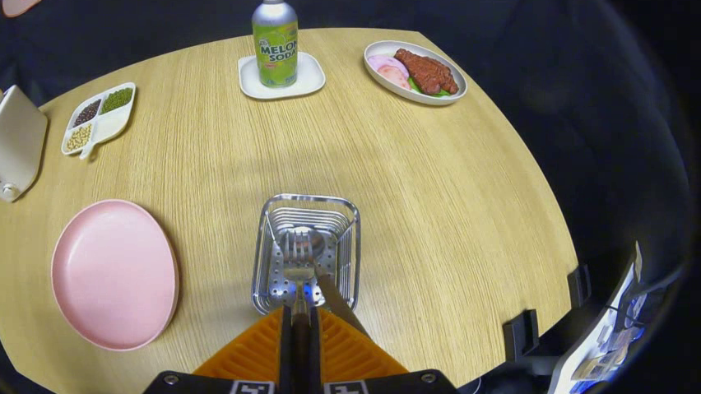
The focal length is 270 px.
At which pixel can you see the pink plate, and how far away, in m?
(114, 274), 0.211 m

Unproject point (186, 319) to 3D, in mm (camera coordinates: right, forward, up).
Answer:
(-170, 222, -154)

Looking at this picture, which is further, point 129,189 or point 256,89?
point 256,89

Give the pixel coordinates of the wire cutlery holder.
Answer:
[344, 212]

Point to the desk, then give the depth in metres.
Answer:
(444,224), 0.329 metres

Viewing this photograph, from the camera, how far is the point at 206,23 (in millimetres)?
442

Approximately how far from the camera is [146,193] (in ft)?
0.899

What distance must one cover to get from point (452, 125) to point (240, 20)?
545mm

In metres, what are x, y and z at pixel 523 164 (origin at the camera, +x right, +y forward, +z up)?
(0.314, 0.406, 0.067)

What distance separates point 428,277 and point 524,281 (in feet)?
0.571

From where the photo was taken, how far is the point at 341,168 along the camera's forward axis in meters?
0.336

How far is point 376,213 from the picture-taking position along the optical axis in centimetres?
31.7

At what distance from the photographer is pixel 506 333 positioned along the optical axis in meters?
0.273

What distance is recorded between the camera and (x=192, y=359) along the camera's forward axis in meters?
0.201

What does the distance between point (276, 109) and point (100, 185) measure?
295mm

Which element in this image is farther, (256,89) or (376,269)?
(256,89)

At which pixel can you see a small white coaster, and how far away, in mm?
(307, 81), 397 mm

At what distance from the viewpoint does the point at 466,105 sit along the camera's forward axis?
43.8 centimetres

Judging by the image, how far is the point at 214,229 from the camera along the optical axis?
27.3cm

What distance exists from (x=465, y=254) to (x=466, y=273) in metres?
0.028

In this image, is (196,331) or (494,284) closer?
(196,331)

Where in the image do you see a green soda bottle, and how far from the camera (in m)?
(275, 39), 0.282 m

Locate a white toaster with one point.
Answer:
(7, 142)
